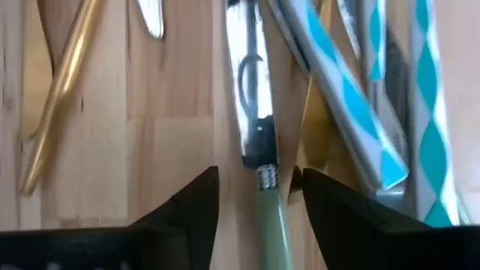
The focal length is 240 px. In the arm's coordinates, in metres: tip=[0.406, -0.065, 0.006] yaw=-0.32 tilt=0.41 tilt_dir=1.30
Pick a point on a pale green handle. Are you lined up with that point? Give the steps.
Pale green handle: at (271, 218)
Spot straight below the gripper: (267, 175)
Gap right in the picture ≈ 0.001 m
Gap up in the picture ≈ -0.020 m
Picture right, in the arm's axes = (cos(yaw), sin(yaw)) = (cos(-0.32), sin(-0.32)) = (0.949, -0.315)
Picture up, in the arm's axes = (-sin(yaw), cos(yaw)) = (0.315, 0.949)
Move = gap right × picture right + gap up × picture up = 0.001 × (0.949, -0.315) + (-0.020) × (0.315, 0.949) = (-0.005, -0.019) m
New position = tip + move = (0.406, -0.065) + (-0.005, -0.019) = (0.401, -0.084) m
Distance to move = √((-0.005)² + (-0.019)²) = 0.01965 m
Lined up (within 0.02 m)? 0.01965 < 0.02, so yes
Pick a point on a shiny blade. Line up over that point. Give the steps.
Shiny blade: at (250, 89)
Spot straight below the gripper: (267, 175)
Gap right in the picture ≈ -0.009 m
Gap up in the picture ≈ 0.040 m
Picture right, in the arm's axes = (cos(yaw), sin(yaw)) = (cos(-0.32), sin(-0.32)) = (0.949, -0.315)
Picture up, in the arm's axes = (-sin(yaw), cos(yaw)) = (0.315, 0.949)
Move = gap right × picture right + gap up × picture up = -0.009 × (0.949, -0.315) + 0.040 × (0.315, 0.949) = (0.004, 0.041) m
New position = tip + move = (0.406, -0.065) + (0.004, 0.041) = (0.410, -0.024) m
Distance to move = √(0.004² + 0.041²) = 0.041 m
Lined up before the move (within 0.02 m)? 0.041 ≥ 0.02, so no
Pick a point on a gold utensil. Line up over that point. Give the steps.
Gold utensil: at (55, 89)
Spot straight below the gripper: (267, 175)
Gap right in the picture ≈ -0.106 m
Gap up in the picture ≈ 0.041 m
Picture right, in the arm's axes = (cos(yaw), sin(yaw)) = (cos(-0.32), sin(-0.32)) = (0.949, -0.315)
Picture up, in the arm's axes = (-sin(yaw), cos(yaw)) = (0.315, 0.949)
Move = gap right × picture right + gap up × picture up = -0.106 × (0.949, -0.315) + 0.041 × (0.315, 0.949) = (-0.088, 0.072) m
New position = tip + move = (0.406, -0.065) + (-0.088, 0.072) = (0.318, 0.007) m
Distance to move = √((-0.088)² + 0.072²) = 0.114 m
Lined up before the move (within 0.02 m)? 0.114 ≥ 0.02, so no
